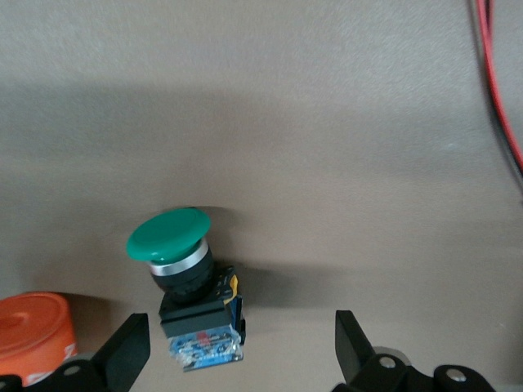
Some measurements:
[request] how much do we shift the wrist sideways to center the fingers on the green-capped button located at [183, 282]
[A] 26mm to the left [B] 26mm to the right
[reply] A
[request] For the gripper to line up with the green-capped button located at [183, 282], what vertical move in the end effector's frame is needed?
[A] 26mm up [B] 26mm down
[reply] A
